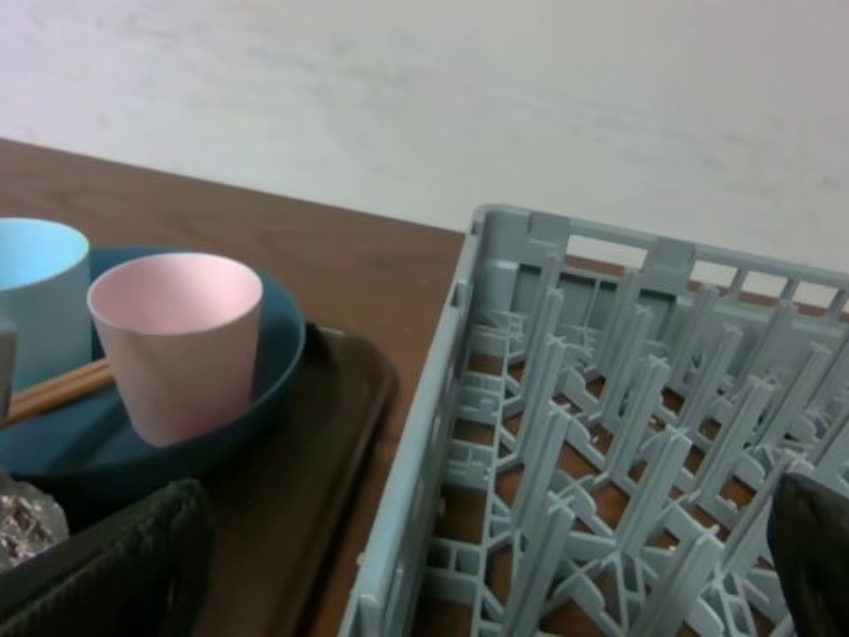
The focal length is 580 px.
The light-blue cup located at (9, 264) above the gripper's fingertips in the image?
Yes.
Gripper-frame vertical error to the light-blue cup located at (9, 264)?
It's 2.7 centimeters down.
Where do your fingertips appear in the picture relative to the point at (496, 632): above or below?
In the picture, the fingertips are above the point at (496, 632).
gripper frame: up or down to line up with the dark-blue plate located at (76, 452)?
The gripper should go down.
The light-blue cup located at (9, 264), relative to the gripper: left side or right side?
For the light-blue cup located at (9, 264), it's left.
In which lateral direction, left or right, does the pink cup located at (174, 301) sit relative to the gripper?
Left, that's it.
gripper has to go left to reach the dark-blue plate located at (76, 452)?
Yes
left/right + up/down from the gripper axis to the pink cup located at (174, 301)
You'd move 16.2 centimeters left and 4.7 centimeters down.
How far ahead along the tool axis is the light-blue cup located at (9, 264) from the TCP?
About 20.7 centimeters along the axis.
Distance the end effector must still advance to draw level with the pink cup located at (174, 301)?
Roughly 20.5 centimeters ahead of the tips.
